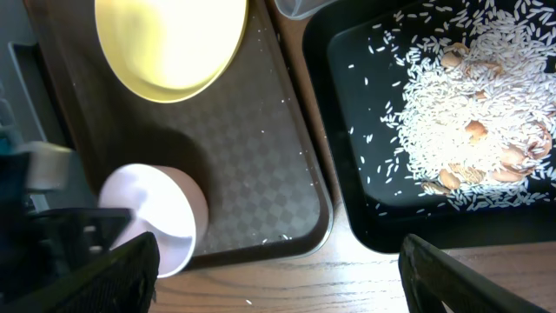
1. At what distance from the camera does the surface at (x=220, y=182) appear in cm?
30.2 cm
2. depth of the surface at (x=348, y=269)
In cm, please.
26.6 cm
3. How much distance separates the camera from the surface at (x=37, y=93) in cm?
36.5 cm
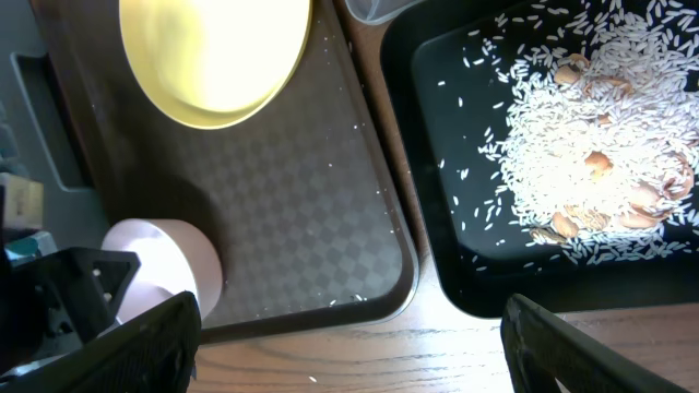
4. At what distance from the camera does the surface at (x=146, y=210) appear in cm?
35.7 cm
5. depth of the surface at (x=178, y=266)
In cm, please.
34.7 cm
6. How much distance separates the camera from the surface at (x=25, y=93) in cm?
35.4 cm
